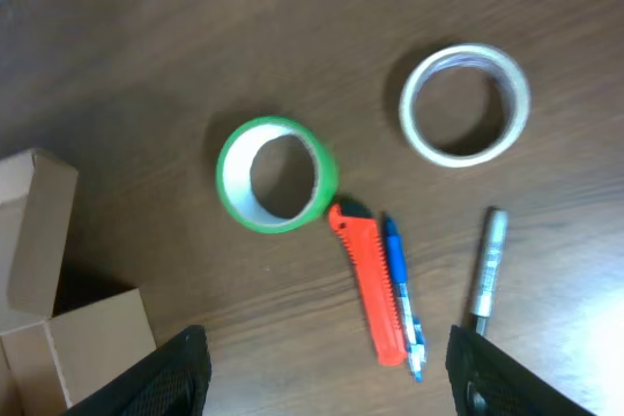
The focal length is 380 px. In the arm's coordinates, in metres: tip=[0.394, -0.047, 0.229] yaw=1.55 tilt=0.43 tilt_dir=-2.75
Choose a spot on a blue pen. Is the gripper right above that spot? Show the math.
Blue pen: pixel (394, 250)
Going straight down, the gripper lands at: (380, 239)
Gap right in the image ≈ 0.012 m
Gap up in the image ≈ -0.009 m
Image right, in the arm's axes = (cos(yaw), sin(yaw)) = (cos(1.55), sin(1.55)) = (0.021, 1.000)
Image up, in the arm's axes = (-sin(yaw), cos(yaw)) = (-1.000, 0.021)
Move = gap right × image right + gap up × image up = 0.012 × (0.021, 1.000) + (-0.009) × (-1.000, 0.021) = (0.009, 0.012) m
New position = tip + move = (0.394, -0.047) + (0.009, 0.012) = (0.403, -0.035) m
Length of the move = √(0.009² + 0.012²) = 0.015 m
Lined up (within 0.02 m)? 0.015 < 0.02, so yes
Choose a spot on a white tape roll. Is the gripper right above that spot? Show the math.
White tape roll: pixel (476, 56)
Going straight down, the gripper lands at: (380, 239)
Gap right in the image ≈ 0.073 m
Gap up in the image ≈ 0.145 m
Image right, in the arm's axes = (cos(yaw), sin(yaw)) = (cos(1.55), sin(1.55)) = (0.021, 1.000)
Image up, in the arm's axes = (-sin(yaw), cos(yaw)) = (-1.000, 0.021)
Move = gap right × image right + gap up × image up = 0.073 × (0.021, 1.000) + 0.145 × (-1.000, 0.021) = (-0.143, 0.076) m
New position = tip + move = (0.394, -0.047) + (-0.143, 0.076) = (0.251, 0.029) m
Length of the move = √((-0.143)² + 0.076²) = 0.162 m
Lined up (within 0.02 m)? 0.162 ≥ 0.02, so no
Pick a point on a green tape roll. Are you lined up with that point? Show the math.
Green tape roll: pixel (266, 128)
Going straight down, the gripper lands at: (380, 239)
Gap right in the image ≈ -0.089 m
Gap up in the image ≈ 0.089 m
Image right, in the arm's axes = (cos(yaw), sin(yaw)) = (cos(1.55), sin(1.55)) = (0.021, 1.000)
Image up, in the arm's axes = (-sin(yaw), cos(yaw)) = (-1.000, 0.021)
Move = gap right × image right + gap up × image up = -0.089 × (0.021, 1.000) + 0.089 × (-1.000, 0.021) = (-0.091, -0.087) m
New position = tip + move = (0.394, -0.047) + (-0.091, -0.087) = (0.303, -0.134) m
Length of the move = √((-0.091)² + (-0.087)²) = 0.126 m
Lined up (within 0.02 m)? 0.126 ≥ 0.02, so no
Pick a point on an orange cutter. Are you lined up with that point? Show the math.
Orange cutter: pixel (353, 223)
Going straight down, the gripper lands at: (380, 239)
Gap right in the image ≈ -0.022 m
Gap up in the image ≈ 0.014 m
Image right, in the arm's axes = (cos(yaw), sin(yaw)) = (cos(1.55), sin(1.55)) = (0.021, 1.000)
Image up, in the arm's axes = (-sin(yaw), cos(yaw)) = (-1.000, 0.021)
Move = gap right × image right + gap up × image up = -0.022 × (0.021, 1.000) + 0.014 × (-1.000, 0.021) = (-0.014, -0.022) m
New position = tip + move = (0.394, -0.047) + (-0.014, -0.022) = (0.380, -0.069) m
Length of the move = √((-0.014)² + (-0.022)²) = 0.026 m
Lined up (within 0.02 m)? 0.026 ≥ 0.02, so no
